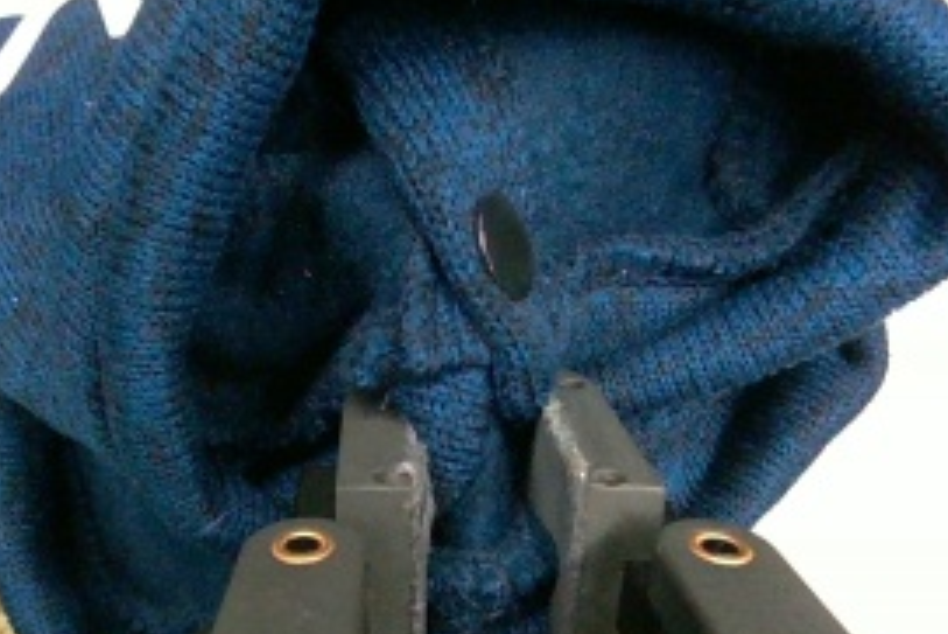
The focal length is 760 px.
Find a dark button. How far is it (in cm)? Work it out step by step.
Position in the image: (505, 243)
Endpoints: (489, 198), (522, 298)
Apparent size = √((522 - 489)² + (298 - 198)²) = 105 px
Actual size ≈ 1.2 cm
Depth = focal length × actual size / apparent size = 760 × 1.2 / 105 = 8.7 cm
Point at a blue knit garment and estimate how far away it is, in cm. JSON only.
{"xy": [634, 169], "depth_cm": 9.7}
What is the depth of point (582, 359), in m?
0.102
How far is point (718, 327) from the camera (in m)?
0.099
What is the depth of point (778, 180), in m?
0.100
